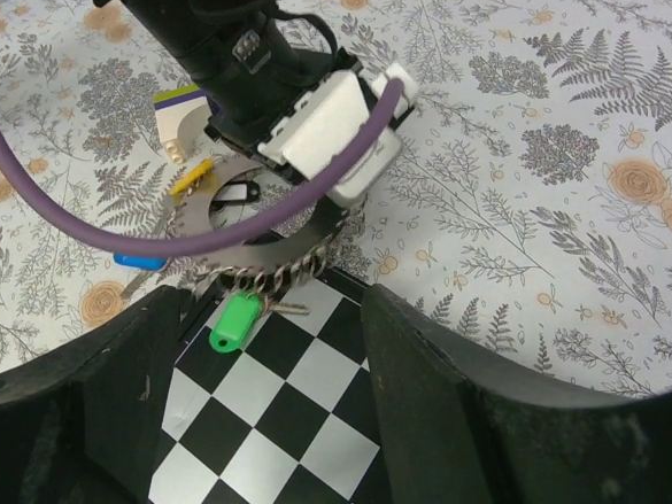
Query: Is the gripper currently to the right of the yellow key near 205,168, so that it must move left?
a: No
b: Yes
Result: b
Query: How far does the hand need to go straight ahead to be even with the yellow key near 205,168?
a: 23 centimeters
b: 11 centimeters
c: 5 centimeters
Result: a
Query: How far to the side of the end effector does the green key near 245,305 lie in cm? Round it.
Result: Left by 2 centimeters.
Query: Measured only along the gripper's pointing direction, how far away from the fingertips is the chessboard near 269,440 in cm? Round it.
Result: 2 centimeters.
